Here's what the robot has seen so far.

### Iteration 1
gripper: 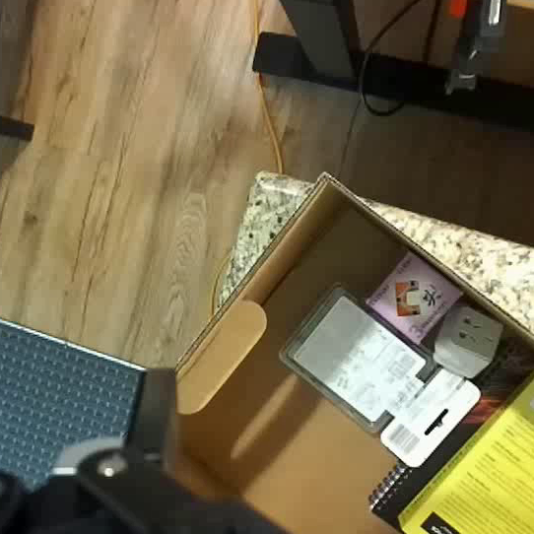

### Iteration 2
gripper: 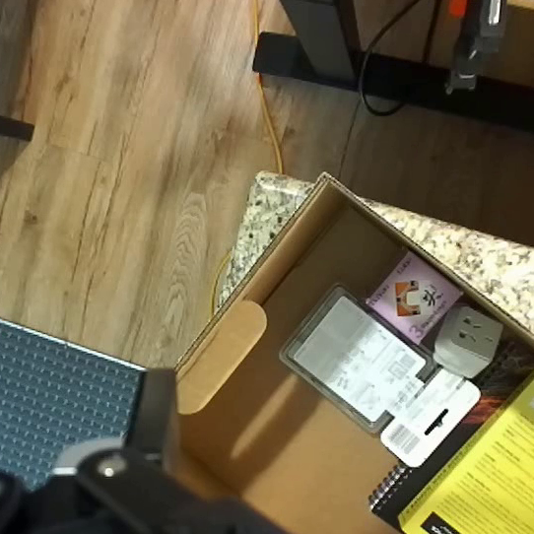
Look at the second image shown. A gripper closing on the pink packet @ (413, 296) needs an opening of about 61 millimetres.
